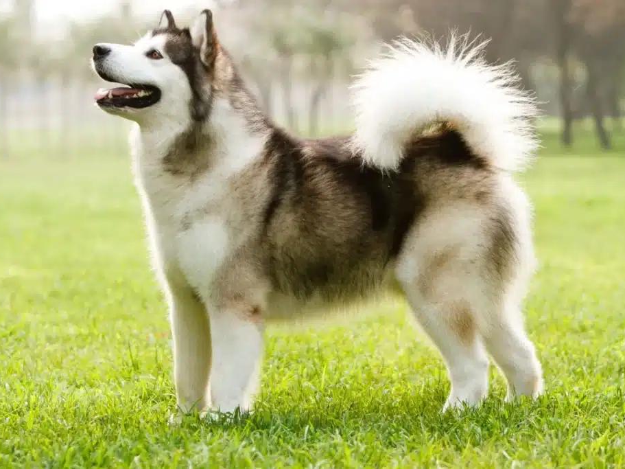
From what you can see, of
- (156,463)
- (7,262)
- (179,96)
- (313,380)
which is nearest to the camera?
(156,463)

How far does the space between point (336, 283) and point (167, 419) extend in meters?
1.11

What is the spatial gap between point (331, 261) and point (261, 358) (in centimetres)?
60

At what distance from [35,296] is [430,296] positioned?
5132 mm

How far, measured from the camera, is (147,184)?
408cm

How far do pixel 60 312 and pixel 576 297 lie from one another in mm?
4843

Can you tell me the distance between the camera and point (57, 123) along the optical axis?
65.9 m

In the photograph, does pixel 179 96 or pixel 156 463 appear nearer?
pixel 156 463

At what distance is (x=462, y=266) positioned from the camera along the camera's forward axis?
13.5ft

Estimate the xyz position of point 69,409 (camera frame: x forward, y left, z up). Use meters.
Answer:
(4.29, 1.27, -0.91)

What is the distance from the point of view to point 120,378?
5053 millimetres

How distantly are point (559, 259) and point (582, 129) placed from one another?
33.9 metres

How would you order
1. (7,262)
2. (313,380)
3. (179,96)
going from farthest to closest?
(7,262), (313,380), (179,96)

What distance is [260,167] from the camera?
4.13 meters

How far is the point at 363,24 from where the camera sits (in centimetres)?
4101

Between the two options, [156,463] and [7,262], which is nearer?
[156,463]

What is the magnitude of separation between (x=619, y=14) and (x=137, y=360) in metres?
30.4

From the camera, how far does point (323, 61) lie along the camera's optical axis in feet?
137

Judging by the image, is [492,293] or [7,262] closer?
[492,293]

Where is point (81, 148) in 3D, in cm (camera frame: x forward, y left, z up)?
(4593, 1294, 480)

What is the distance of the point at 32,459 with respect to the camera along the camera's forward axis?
3.45 meters

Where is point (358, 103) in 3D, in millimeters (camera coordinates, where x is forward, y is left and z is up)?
(4375, -244, 695)

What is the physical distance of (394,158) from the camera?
419cm
